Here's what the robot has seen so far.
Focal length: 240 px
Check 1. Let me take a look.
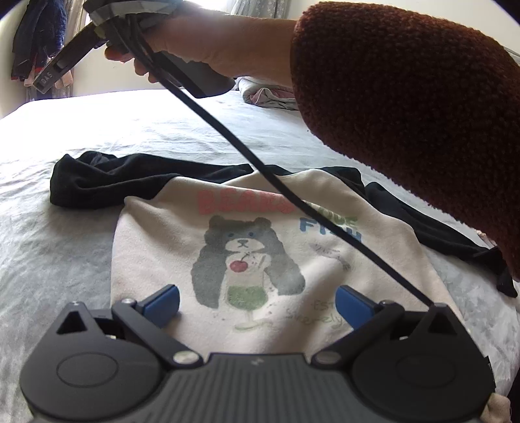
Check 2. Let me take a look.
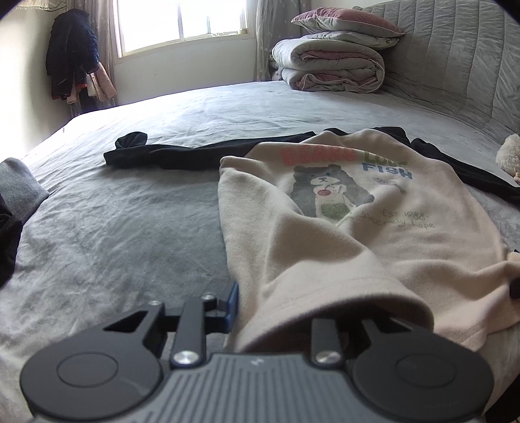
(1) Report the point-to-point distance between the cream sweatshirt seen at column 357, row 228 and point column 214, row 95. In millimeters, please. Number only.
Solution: 1049
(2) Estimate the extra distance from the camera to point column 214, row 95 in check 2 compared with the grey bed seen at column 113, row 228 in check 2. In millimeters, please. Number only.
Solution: 761
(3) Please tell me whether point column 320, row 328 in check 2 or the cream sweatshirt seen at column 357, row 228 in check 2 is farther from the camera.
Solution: cream sweatshirt seen at column 357, row 228 in check 2
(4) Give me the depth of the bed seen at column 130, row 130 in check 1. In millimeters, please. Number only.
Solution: 492
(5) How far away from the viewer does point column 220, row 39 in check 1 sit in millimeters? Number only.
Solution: 127
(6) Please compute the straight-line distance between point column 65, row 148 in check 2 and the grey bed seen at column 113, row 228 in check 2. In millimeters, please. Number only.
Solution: 741
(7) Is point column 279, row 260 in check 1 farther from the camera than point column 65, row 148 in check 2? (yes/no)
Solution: no
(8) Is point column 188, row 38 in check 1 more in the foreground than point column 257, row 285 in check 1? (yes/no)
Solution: yes
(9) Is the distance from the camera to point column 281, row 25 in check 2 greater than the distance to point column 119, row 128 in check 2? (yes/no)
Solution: yes
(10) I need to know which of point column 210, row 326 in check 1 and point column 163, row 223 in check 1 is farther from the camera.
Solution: point column 163, row 223 in check 1
